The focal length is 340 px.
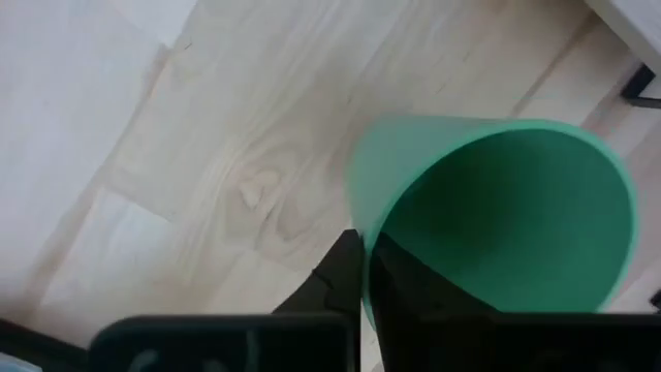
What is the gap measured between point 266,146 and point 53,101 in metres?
0.12

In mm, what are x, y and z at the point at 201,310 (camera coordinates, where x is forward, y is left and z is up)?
(234, 92, -85)

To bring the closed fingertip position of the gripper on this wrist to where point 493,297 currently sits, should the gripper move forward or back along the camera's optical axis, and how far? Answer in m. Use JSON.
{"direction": "forward", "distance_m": 0.023}

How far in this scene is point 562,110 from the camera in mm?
215

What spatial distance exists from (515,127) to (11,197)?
0.853 feet

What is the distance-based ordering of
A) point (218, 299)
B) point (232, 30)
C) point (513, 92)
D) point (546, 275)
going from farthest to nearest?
point (218, 299)
point (513, 92)
point (232, 30)
point (546, 275)

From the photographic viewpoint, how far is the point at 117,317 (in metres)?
0.23

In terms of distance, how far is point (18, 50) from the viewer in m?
0.17

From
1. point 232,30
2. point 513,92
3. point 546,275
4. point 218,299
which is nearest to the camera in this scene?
point 546,275

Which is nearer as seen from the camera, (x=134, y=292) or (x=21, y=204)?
(x=21, y=204)

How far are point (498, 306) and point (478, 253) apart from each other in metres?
0.03

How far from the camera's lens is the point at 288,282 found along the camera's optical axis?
0.767 ft

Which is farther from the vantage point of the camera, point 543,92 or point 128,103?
point 543,92

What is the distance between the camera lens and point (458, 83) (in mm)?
202

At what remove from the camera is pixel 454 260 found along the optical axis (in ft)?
0.53

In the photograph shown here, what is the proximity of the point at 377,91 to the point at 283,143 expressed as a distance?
0.06 m

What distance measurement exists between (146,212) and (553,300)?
215mm

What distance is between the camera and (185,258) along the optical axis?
0.720 feet

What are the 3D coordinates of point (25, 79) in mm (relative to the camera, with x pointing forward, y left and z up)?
(175, 163, 58)

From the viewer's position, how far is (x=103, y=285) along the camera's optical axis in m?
0.22

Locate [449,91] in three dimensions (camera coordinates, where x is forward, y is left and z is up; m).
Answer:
(0.203, -0.071, 0.060)

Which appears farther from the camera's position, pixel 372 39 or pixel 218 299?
pixel 218 299

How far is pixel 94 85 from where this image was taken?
0.18 meters

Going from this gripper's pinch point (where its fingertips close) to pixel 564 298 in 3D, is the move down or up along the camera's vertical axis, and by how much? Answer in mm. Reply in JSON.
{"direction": "down", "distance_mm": 18}

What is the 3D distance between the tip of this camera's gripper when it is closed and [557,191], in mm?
73

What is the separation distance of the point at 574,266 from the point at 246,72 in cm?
17.7

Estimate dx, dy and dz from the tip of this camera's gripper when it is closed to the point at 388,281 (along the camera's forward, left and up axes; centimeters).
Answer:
(-3.5, -0.2, -0.2)
